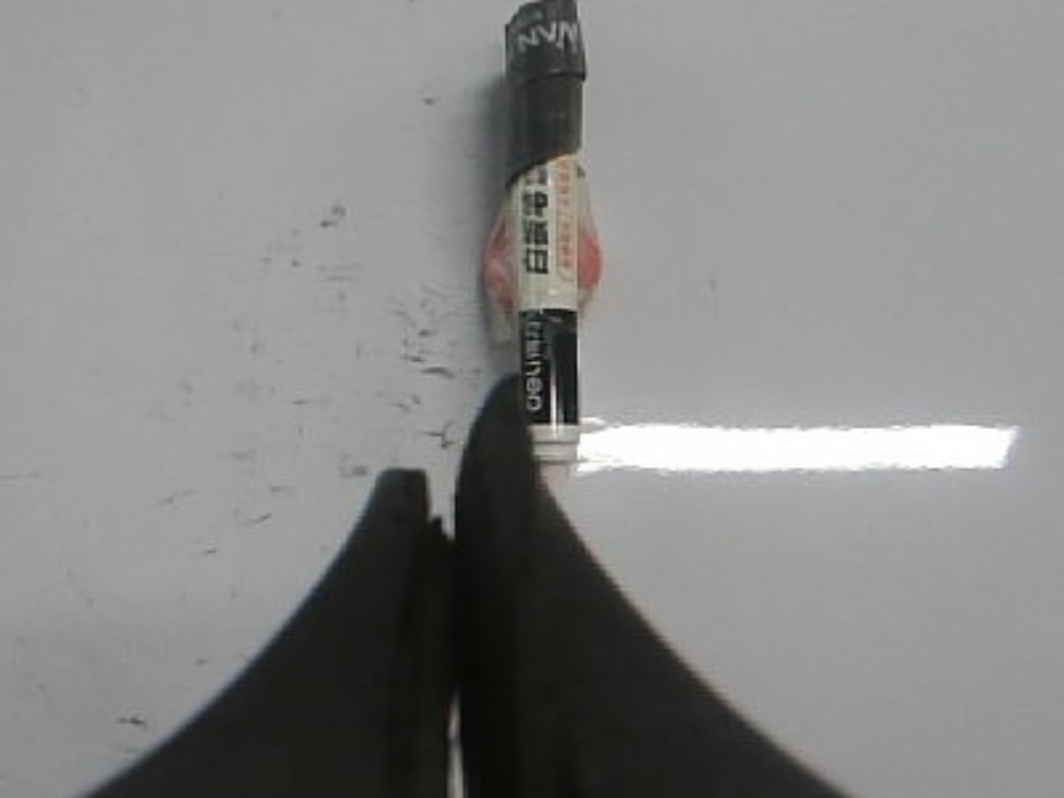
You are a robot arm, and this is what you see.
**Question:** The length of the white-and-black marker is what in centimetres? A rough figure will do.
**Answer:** 11 cm

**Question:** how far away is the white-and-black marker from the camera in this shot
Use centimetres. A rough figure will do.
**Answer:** 32 cm

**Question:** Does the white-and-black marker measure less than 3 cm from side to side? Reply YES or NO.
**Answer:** YES

